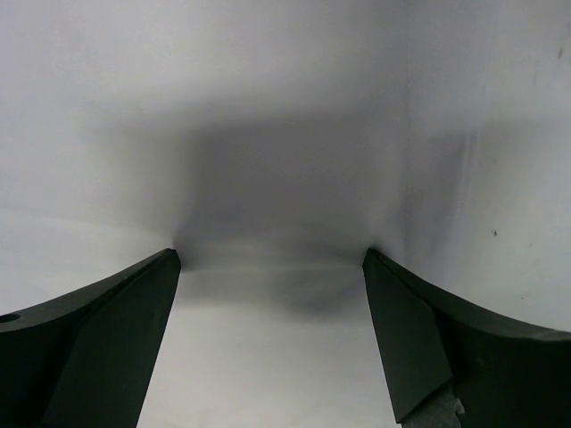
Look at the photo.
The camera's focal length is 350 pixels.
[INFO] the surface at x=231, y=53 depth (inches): 4.1
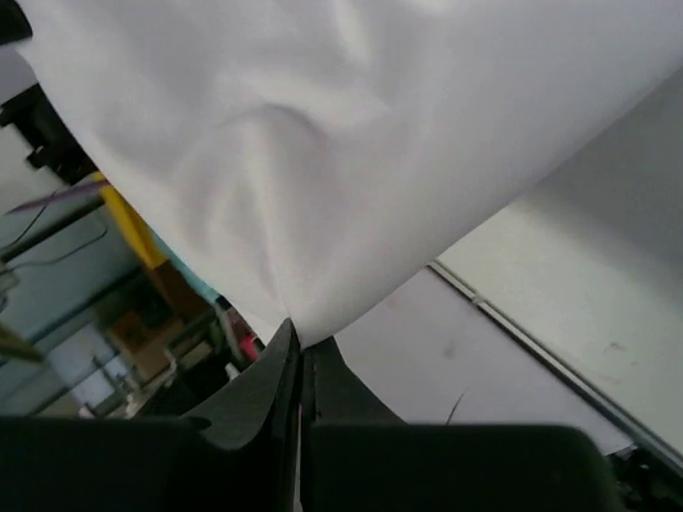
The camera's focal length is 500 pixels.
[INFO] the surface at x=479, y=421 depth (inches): 17.6
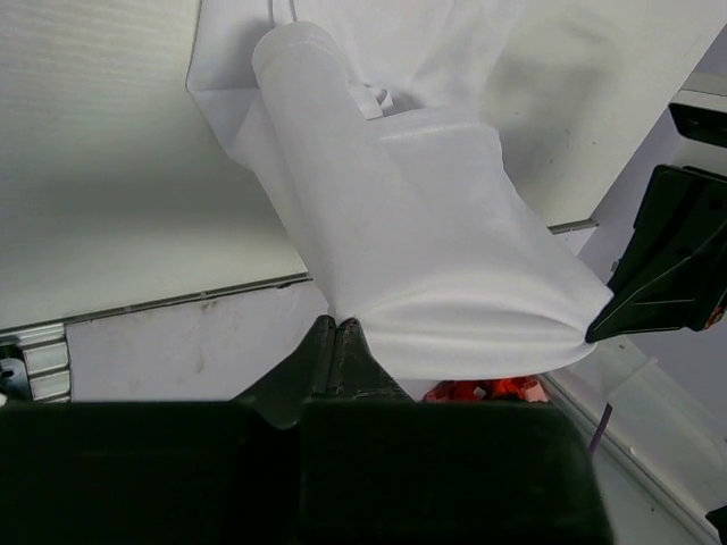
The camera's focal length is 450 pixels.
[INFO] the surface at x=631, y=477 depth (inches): 28.1
